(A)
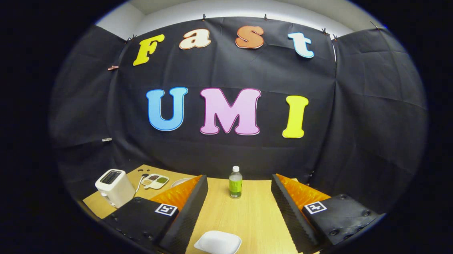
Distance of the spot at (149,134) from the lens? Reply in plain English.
0.868 m.
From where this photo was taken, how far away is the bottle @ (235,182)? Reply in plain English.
The bottle @ (235,182) sits about 0.538 m away.
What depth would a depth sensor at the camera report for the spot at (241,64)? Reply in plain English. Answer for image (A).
The camera is 0.706 m from the spot at (241,64).
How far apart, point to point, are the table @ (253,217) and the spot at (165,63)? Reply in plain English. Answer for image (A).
Around 1.149 m, point to point.
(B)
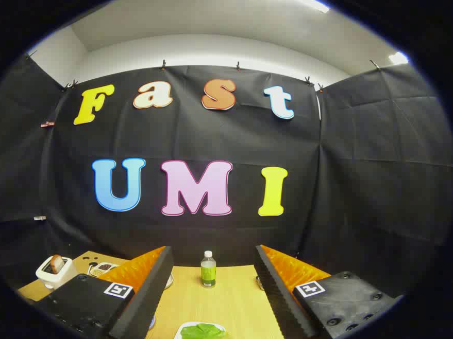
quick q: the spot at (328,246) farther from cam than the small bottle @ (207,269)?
yes
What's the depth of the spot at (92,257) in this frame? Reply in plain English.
0.610 m from the camera.
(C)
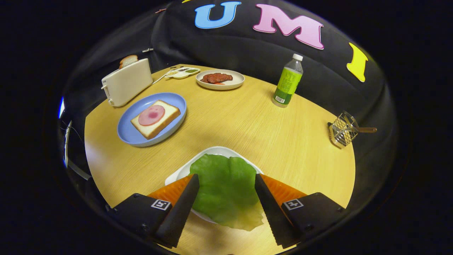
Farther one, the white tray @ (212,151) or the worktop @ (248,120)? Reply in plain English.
I'd go with the worktop.
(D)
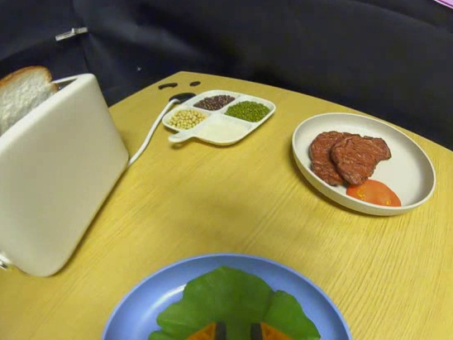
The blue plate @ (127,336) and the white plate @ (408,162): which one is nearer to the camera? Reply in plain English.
The blue plate, it seems.
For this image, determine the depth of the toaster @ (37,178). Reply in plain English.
0.204 m or so.
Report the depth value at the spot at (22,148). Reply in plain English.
The depth is 0.184 m.
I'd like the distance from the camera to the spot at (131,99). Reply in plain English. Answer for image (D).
Somewhere near 0.574 m.
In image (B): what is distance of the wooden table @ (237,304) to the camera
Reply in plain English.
0.419 m, roughly.
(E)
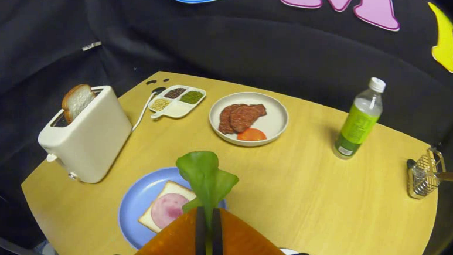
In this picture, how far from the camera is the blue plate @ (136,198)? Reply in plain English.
It's about 0.311 m away.
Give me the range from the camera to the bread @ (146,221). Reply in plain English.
0.270 m or so.
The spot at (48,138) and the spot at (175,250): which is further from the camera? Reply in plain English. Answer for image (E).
The farther one is the spot at (48,138).
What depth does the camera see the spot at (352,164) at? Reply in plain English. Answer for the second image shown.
That's 0.737 m.
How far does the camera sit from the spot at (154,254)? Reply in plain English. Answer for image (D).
Roughly 0.255 m from the viewpoint.
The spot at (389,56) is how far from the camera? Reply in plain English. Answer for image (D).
It's about 0.393 m away.
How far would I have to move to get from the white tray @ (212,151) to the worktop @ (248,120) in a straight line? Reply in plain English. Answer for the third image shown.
I'd say 0.141 m.
